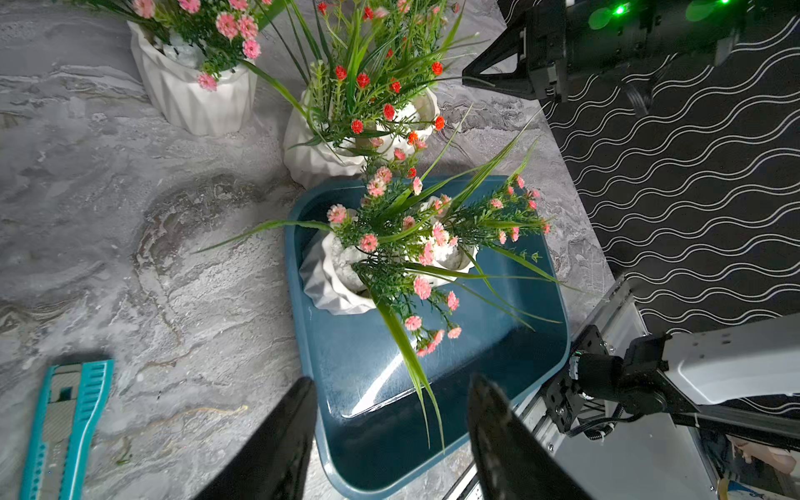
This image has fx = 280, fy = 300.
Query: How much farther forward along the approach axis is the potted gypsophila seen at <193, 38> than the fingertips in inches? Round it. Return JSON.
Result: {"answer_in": 6}
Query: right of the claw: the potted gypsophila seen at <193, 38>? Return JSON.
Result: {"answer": false}
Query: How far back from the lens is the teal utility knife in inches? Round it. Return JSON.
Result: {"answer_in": 7}
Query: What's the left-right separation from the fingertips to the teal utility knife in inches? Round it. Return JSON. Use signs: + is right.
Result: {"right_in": -8}
